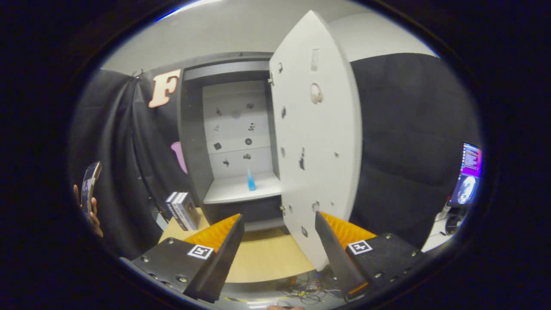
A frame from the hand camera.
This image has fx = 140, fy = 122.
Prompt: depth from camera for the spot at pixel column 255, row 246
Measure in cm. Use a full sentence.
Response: The spot at pixel column 255, row 246 is at a depth of 58.7 cm.

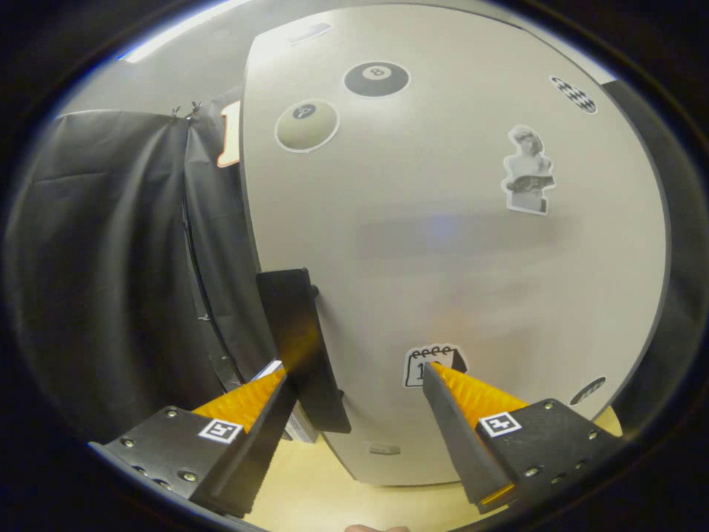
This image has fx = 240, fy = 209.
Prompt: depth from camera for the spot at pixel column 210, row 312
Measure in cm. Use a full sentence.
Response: The spot at pixel column 210, row 312 is at a depth of 72.9 cm.

